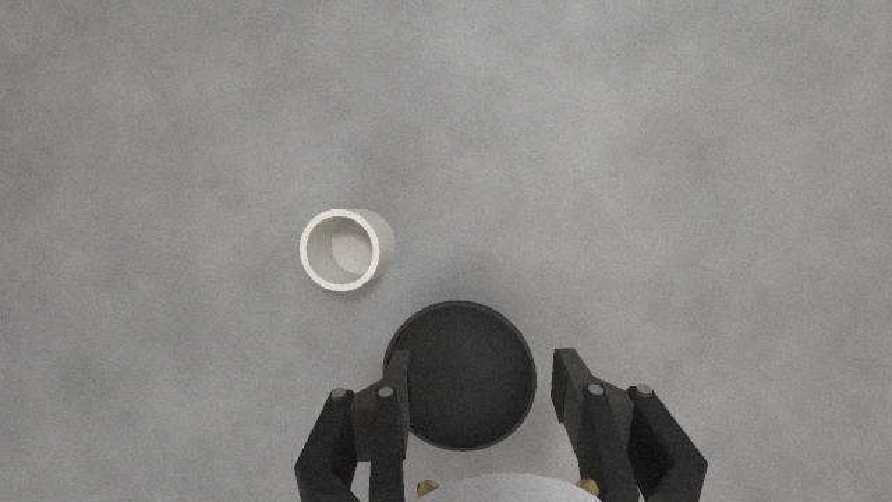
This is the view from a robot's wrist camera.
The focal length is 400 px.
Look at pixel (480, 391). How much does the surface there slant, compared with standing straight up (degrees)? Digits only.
61
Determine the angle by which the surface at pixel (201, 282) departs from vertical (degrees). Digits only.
90
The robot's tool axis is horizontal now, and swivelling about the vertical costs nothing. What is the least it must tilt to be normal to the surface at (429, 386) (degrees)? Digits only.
56
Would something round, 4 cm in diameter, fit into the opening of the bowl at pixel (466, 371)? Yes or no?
yes
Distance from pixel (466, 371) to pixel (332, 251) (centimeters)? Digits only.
11
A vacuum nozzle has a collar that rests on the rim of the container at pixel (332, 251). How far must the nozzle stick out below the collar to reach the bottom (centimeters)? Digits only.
3
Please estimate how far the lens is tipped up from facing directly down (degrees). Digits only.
9
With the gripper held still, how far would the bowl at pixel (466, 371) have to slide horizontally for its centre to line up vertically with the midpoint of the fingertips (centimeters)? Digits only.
3
